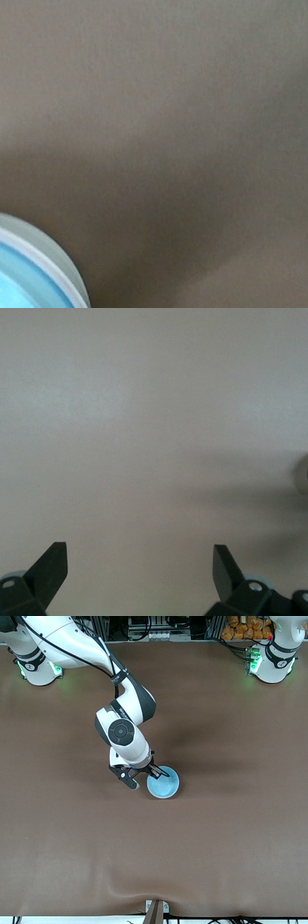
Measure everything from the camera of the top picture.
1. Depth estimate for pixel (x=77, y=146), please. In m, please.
0.196 metres
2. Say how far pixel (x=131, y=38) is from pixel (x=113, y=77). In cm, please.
1.6 centimetres
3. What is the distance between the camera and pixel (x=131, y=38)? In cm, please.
18.9 centimetres
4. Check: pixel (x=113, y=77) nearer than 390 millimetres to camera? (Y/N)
Y
